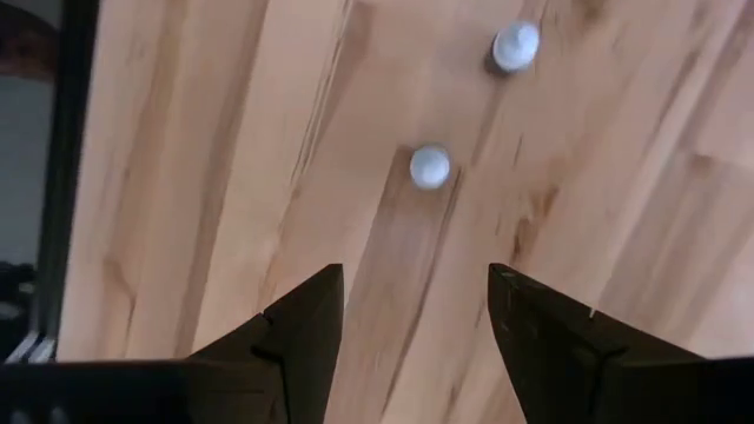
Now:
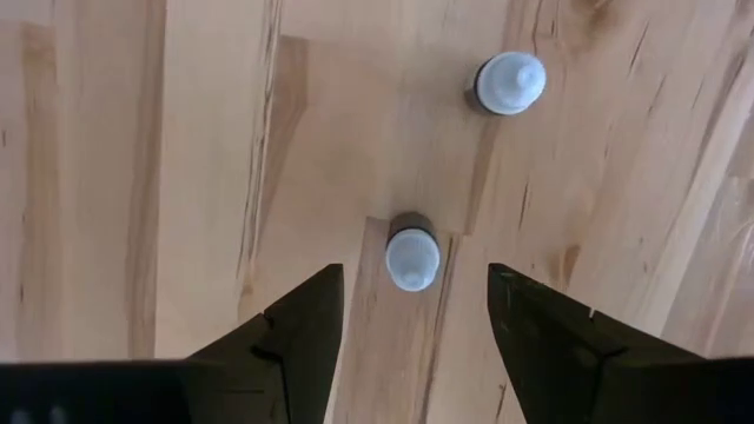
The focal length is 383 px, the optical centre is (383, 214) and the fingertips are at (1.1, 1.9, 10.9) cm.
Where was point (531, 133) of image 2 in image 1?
[530, 94]
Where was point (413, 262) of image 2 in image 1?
[430, 168]
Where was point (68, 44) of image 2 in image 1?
out of view
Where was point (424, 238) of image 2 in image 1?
[441, 151]
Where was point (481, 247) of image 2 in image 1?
[482, 178]
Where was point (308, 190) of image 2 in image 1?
[357, 119]
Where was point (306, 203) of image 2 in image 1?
[354, 129]
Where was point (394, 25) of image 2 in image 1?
[441, 2]
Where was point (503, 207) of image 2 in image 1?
[503, 149]
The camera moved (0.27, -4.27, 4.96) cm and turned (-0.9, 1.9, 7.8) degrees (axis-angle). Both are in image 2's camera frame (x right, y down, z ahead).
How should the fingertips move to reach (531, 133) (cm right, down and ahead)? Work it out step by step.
Same point in image 1: (530, 94)
Lens distortion: small
With the camera's turn undone = (530, 94) rotated by (0.9, -1.9, -7.8) degrees = (499, 71)
Parallax in y = 71 − 133 = -62 px
Pixels from centre = 71 − 214 = -143 px
Depth = (focal length × move down − pixels from centre × move ahead) / parallax = (383 × (-4.27) − (-143) × 4.96) / (-62) = (-1635.41 − (-709.28)) / (-62) = -926.13 / (-62) = 14.9 cm
Right of the camera = (x − centre x) × depth / focal length = (531 − 383) × 14.9 / 383 = 5.8 cm
Down from the camera = (y − centre y) × depth / focal length = (133 − 214) × 14.9 / 383 = -3.2 cm
From the fingertips = (right, down, depth) − fingertips = (5.8, -3.2, 14.9) − (1.1, 1.9, 10.9) = (4.7, -5.1, 4.0) cm
Is that point where the fingertips would close? no
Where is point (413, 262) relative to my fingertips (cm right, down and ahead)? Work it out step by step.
Same point in image 1: (430, 168)
Lens distortion: small
With the camera's turn undone = (430, 168) rotated by (0.9, -1.9, -7.8) degrees = (410, 157)
Parallax in y = 157 − 262 = -105 px
Pixels from centre = 157 − 214 = -57 px
Depth = (focal length × move down − pixels from centre × move ahead) / parallax = (383 × (-4.27) − (-57) × 4.96) / (-105) = (-1635.41 − (-282.72)) / (-105) = -1352.69 / (-105) = 12.9 cm
Right of the camera = (x − centre x) × depth / focal length = (413 − 383) × 12.9 / 383 = 1.0 cm
Down from the camera = (y − centre y) × depth / focal length = (262 − 214) × 12.9 / 383 = 1.6 cm
From the fingertips = (right, down, depth) − fingertips = (1.0, 1.6, 12.9) − (1.1, 1.9, 10.9) = (-0.1, -0.3, 2.0) cm
Is that point where the fingertips would close? no
